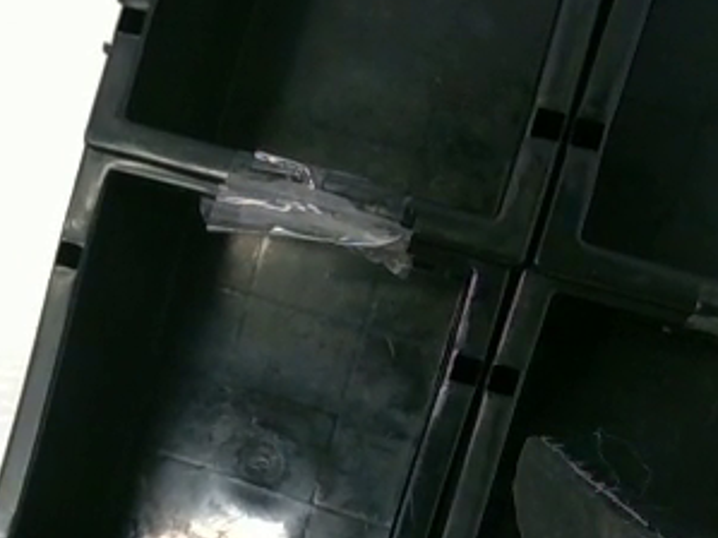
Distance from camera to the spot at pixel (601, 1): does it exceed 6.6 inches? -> yes
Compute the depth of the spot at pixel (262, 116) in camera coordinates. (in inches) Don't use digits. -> thirteen inches
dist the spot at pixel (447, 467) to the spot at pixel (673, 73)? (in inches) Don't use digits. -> six inches
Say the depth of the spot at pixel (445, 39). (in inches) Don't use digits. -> thirteen inches
